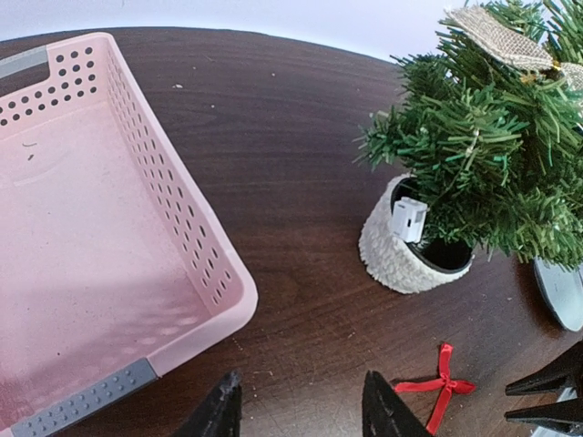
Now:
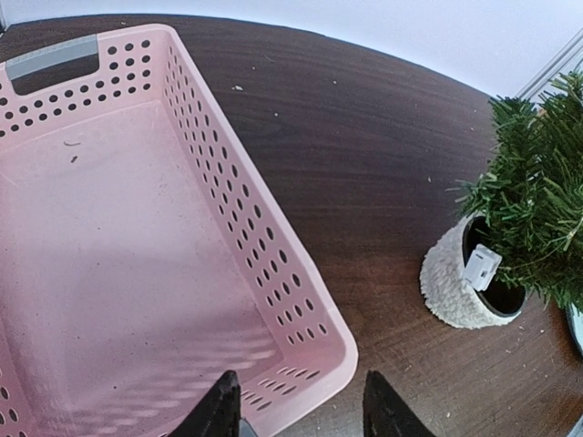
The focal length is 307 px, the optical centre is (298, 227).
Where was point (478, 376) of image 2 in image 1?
[436, 344]
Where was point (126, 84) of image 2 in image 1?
[74, 88]
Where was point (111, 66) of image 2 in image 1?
[60, 73]
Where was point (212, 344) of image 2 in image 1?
[145, 310]
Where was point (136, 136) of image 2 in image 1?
[84, 133]
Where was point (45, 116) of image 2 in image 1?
[5, 121]
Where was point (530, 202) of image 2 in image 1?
[422, 129]
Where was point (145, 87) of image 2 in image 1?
[92, 91]
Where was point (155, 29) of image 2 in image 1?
[96, 37]
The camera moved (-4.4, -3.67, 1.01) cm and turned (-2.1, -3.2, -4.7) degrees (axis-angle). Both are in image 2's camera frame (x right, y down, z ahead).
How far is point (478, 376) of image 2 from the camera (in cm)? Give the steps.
Match in image 1: (436, 344)
Lens distortion: too large to triangulate
Depth by eye ≈ 25.5 cm
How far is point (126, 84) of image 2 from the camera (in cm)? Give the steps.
Match in image 1: (74, 88)
Lens distortion: too large to triangulate
Depth by eye ≈ 22.8 cm
